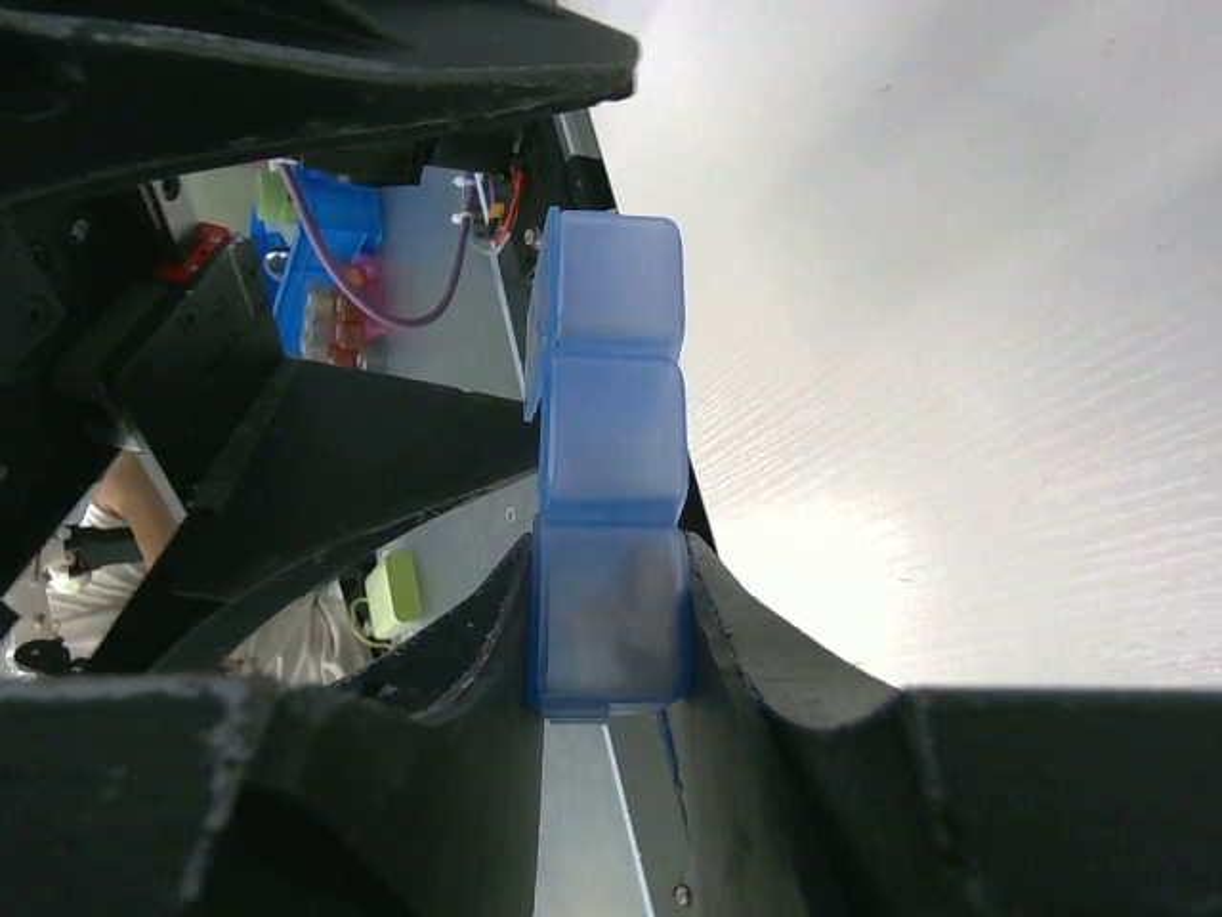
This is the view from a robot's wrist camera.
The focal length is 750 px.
Q1. Quick question, how long is the blue pill organiser at 604,325? No need to be exact.
A1. roughly 8 cm

Q2. From this photo, how wide is the blue pill organiser at 604,325? No need to be exact.
A2. roughly 2 cm

Q3. What's the depth to the blue pill organiser at 604,325? No need to be exact.
A3. roughly 12 cm

